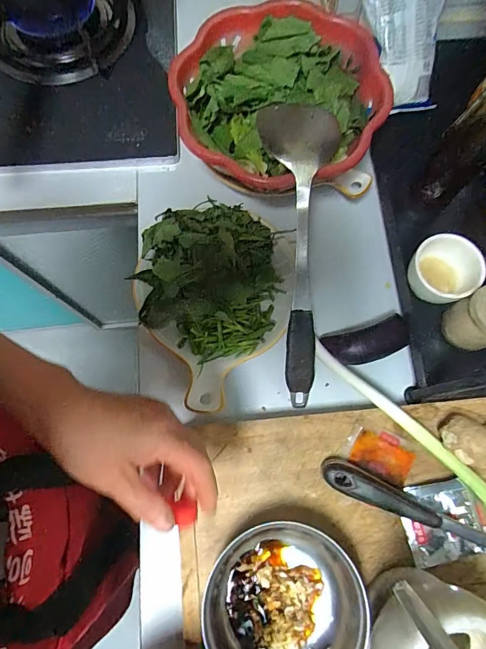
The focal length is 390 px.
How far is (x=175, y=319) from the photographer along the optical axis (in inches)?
17.28

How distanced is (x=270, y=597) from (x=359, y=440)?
6.64 inches

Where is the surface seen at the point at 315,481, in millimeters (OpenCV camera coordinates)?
(74, 160, 396)

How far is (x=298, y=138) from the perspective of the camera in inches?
16.94

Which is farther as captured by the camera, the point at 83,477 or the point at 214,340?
the point at 214,340

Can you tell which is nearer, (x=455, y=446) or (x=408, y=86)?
(x=455, y=446)

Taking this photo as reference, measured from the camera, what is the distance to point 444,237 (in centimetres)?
41.3

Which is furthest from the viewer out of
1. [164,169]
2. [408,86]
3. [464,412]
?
[164,169]

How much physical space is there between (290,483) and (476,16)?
682 millimetres

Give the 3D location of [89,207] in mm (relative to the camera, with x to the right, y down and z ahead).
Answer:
(-210, -159, 528)

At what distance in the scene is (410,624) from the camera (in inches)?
11.02

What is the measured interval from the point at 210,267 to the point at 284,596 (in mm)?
322

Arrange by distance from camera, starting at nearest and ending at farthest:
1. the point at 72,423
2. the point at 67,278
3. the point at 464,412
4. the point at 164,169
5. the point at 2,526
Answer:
the point at 72,423 → the point at 2,526 → the point at 464,412 → the point at 164,169 → the point at 67,278

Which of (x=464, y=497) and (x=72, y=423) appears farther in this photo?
(x=464, y=497)

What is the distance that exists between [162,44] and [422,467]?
3.189ft

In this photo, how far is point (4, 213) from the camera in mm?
531

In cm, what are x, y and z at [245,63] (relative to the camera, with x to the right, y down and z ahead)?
(0.3, -30.9, 45.8)

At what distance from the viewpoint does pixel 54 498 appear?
34.8 cm

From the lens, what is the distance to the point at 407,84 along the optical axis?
0.47m

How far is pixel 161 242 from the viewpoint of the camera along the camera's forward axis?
0.42 meters

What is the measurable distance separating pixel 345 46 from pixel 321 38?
3.1 cm

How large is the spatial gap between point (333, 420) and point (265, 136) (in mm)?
321

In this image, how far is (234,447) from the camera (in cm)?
40.6
